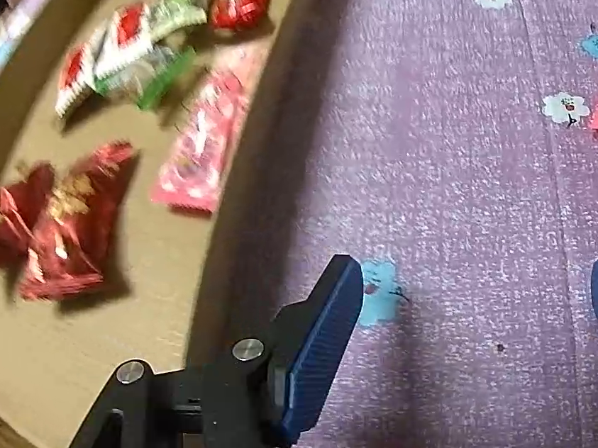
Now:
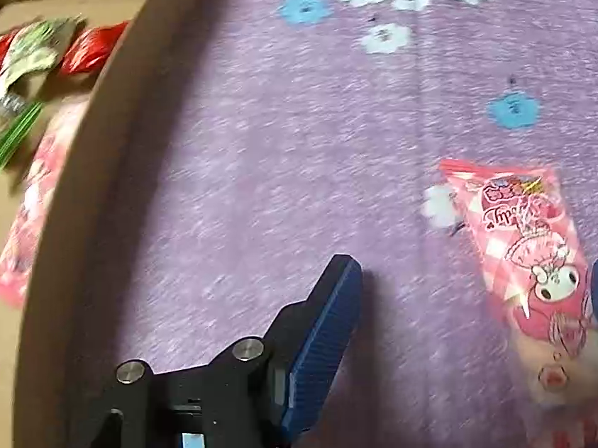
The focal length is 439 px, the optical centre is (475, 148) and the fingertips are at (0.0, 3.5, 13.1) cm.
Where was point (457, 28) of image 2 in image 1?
out of view
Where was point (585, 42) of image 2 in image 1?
out of view
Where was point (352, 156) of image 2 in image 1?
[484, 77]
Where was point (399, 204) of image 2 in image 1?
[525, 108]
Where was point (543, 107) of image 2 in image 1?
out of view
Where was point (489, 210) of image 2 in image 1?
[592, 112]
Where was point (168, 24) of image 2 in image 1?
out of view
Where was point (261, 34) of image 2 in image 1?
out of view
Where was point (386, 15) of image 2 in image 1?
out of view
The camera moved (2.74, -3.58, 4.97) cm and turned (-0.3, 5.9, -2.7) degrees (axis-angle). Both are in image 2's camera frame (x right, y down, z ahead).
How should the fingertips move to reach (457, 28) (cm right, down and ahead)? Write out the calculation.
In image 1: out of view, so can't triangulate
Depth ≈ 18.6 cm
Right of the camera = (x - centre x) × depth / focal length = (457 - 475) × 18.6 / 439 = -0.8 cm
Down from the camera = (y - centre y) × depth / focal length = (28 - 148) × 18.6 / 439 = -5.1 cm
From the fingertips = (right, down, depth) - fingertips = (-0.8, -5.1, 18.6) - (0.0, 3.5, 13.1) = (-0.8, -8.6, 5.5) cm
Would closing now pinch that exact spot? no
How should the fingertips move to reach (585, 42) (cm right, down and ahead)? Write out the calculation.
In image 1: out of view, so can't triangulate
Depth ≈ 19.7 cm
Right of the camera ≈ 5.1 cm
Down from the camera ≈ -4.9 cm
From the fingertips = (right, down, depth) - fingertips = (5.1, -4.9, 19.7) - (0.0, 3.5, 13.1) = (5.1, -8.4, 6.6) cm
Would closing now pinch that exact spot? no
